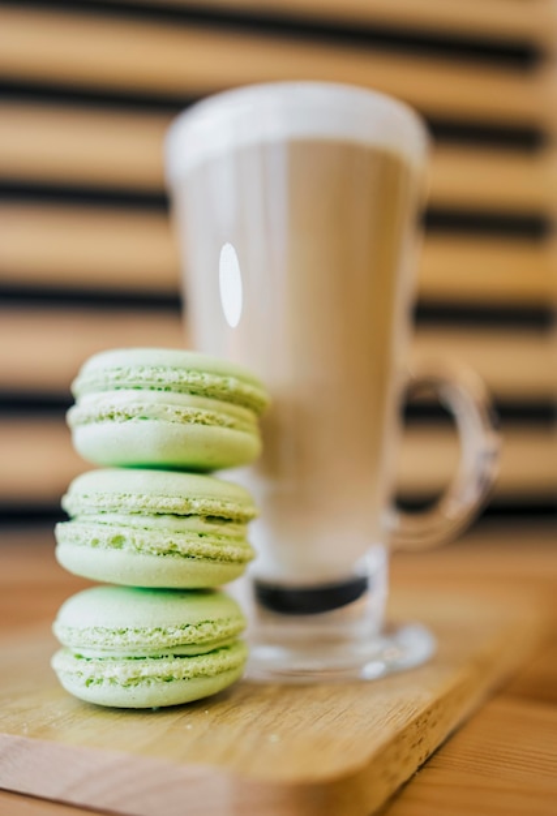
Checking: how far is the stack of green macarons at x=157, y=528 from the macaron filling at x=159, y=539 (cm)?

0.3

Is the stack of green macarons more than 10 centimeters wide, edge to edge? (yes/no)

no

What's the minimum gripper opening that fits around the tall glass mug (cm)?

7.2

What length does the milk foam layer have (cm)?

6.8

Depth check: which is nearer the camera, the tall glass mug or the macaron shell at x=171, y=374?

macaron shell

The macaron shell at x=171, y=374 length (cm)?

4.2

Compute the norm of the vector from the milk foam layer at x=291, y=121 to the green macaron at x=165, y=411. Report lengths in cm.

9.6

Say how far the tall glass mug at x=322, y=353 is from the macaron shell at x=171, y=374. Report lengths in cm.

6.2

